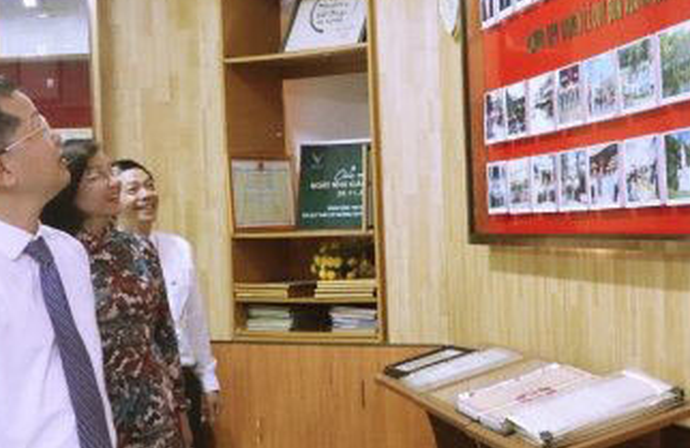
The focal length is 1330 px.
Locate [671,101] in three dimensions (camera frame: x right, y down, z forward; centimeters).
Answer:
(68, -25, 280)

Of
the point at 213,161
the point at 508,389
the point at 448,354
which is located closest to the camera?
the point at 508,389

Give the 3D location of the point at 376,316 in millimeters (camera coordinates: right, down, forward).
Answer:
(124, 369, 5310)

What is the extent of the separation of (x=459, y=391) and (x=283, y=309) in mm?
2173

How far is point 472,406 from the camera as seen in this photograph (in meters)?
3.14

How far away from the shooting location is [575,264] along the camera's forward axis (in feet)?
11.6

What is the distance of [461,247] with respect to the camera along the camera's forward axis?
4632 millimetres

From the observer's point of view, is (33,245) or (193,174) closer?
(33,245)

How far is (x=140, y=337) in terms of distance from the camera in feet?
11.4

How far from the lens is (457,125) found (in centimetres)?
467

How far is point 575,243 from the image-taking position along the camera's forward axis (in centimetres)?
340

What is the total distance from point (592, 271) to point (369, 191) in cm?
211

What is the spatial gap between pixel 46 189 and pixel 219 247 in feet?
11.5

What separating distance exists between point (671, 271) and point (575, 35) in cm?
72

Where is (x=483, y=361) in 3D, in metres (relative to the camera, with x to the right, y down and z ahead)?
(0.39, 0.39, 3.79)

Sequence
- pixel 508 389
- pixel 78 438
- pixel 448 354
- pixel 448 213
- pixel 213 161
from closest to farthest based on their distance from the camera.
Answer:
pixel 78 438 → pixel 508 389 → pixel 448 354 → pixel 448 213 → pixel 213 161

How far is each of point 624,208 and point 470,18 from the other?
1.31 metres

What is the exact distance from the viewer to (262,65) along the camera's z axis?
18.9 ft

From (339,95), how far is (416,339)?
1.25 metres

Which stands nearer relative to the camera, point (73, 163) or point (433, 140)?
point (73, 163)

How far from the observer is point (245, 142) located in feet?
18.8

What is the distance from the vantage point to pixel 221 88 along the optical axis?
5.68 metres

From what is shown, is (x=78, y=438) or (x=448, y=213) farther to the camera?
(x=448, y=213)
